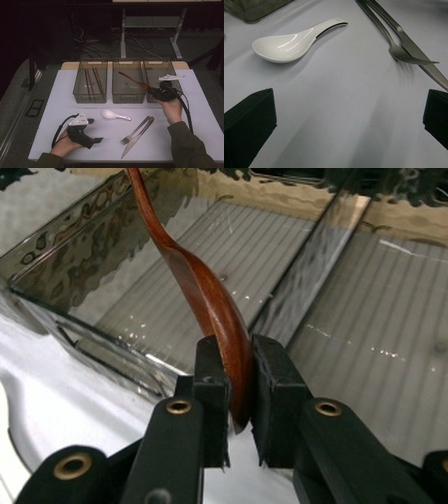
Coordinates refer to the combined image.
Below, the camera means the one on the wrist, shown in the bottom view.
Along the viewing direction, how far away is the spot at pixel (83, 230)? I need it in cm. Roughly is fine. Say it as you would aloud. twenty-two centimetres
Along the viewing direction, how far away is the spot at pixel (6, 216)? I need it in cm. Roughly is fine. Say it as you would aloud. thirty-three centimetres
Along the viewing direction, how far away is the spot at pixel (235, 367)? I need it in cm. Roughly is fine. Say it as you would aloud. eight centimetres
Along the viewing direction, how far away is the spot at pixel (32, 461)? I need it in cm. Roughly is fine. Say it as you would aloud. nineteen centimetres
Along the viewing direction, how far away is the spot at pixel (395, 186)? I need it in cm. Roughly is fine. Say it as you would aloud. twenty-seven centimetres
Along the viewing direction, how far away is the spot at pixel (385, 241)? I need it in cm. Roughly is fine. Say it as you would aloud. twenty-eight centimetres
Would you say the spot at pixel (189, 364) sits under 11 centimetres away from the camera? no
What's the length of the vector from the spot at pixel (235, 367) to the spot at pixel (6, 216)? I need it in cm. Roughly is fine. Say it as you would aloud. thirty-eight centimetres
